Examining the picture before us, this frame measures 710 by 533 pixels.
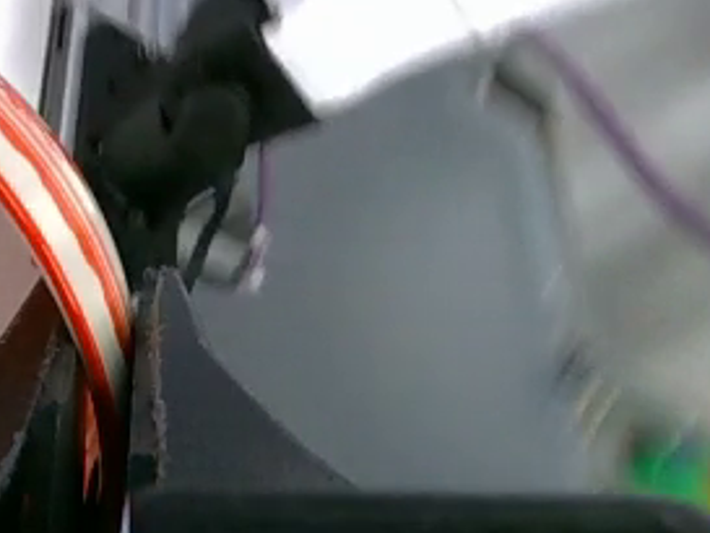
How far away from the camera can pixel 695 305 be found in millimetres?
1099

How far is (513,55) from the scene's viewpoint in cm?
94.4

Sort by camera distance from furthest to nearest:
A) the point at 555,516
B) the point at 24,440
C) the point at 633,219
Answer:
the point at 633,219
the point at 24,440
the point at 555,516

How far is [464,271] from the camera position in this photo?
82.9 centimetres

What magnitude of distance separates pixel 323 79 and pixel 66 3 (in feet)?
0.690

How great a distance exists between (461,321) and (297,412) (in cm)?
22.3

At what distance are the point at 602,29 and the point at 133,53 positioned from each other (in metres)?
0.468

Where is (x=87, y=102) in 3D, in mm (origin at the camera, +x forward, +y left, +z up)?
(548, 148, 91)

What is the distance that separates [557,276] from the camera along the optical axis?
957 millimetres

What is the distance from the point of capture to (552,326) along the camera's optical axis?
91.4 cm

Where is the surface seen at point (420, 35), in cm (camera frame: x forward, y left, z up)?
(43.5, -2.7, 9.8)

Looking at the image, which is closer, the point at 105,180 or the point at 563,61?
the point at 105,180

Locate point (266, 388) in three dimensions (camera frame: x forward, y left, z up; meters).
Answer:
(0.600, 0.052, -0.070)

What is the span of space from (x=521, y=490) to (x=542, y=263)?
238 mm

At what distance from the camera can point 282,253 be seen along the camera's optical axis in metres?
0.658

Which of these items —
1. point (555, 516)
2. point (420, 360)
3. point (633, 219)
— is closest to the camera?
point (555, 516)

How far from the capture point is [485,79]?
0.976 m

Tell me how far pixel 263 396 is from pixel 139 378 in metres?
0.500

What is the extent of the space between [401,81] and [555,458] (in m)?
0.321

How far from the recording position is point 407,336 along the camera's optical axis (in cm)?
73.3

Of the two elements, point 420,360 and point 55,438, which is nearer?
point 55,438

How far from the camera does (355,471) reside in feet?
2.086

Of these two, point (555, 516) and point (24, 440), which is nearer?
point (555, 516)
